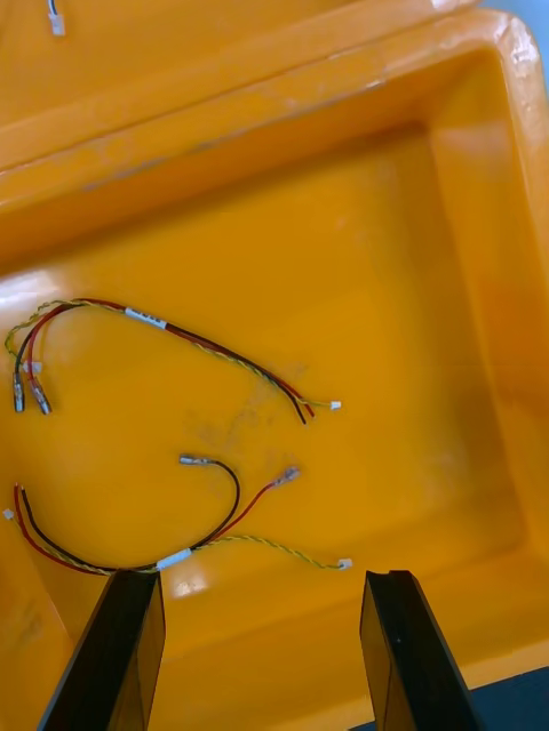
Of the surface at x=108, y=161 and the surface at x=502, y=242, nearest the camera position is the surface at x=108, y=161.
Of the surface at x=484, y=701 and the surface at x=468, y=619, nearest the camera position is the surface at x=468, y=619.
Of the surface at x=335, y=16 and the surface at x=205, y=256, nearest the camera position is the surface at x=335, y=16.
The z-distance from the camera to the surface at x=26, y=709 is twenty-three centimetres.
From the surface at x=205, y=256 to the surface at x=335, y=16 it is twelve centimetres.
